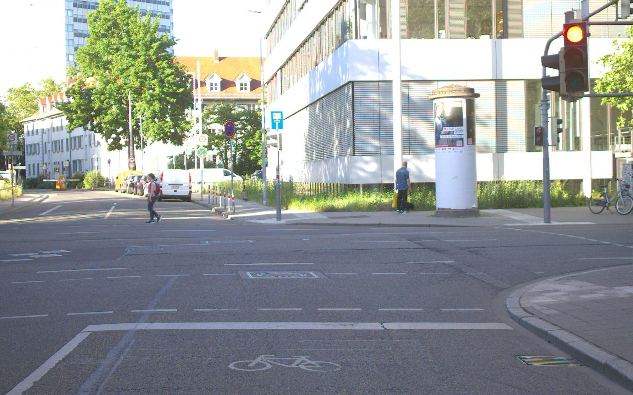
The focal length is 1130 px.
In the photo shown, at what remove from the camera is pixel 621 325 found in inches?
433

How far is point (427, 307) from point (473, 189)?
2325cm

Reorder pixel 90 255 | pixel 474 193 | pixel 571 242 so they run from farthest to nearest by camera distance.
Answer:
pixel 474 193 → pixel 571 242 → pixel 90 255

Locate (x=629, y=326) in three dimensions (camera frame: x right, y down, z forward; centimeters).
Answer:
(304, 127, 1089)

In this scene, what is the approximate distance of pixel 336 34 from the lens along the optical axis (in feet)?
182

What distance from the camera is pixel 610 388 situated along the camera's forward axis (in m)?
8.59

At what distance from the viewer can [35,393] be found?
8.10m

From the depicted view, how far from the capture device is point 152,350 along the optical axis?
9851 mm

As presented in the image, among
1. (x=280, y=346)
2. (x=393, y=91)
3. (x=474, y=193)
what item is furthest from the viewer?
(x=393, y=91)

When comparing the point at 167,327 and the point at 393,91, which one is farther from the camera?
the point at 393,91

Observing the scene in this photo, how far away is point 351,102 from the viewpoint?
50.5 m

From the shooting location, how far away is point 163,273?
56.8 ft

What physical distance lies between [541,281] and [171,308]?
578cm

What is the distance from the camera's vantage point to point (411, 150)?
1703 inches

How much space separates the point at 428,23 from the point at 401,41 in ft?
17.4

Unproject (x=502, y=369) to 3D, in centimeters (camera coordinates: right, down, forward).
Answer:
(154, 143, 923)

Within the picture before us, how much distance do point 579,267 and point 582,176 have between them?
101 ft

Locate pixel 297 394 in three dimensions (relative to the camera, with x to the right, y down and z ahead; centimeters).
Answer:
(-12, 141, 799)

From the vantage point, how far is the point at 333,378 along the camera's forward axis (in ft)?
28.9

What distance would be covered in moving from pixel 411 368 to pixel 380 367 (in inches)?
10.1

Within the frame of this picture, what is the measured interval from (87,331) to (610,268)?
9618 millimetres

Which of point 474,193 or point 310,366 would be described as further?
point 474,193

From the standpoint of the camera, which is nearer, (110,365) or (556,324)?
(110,365)
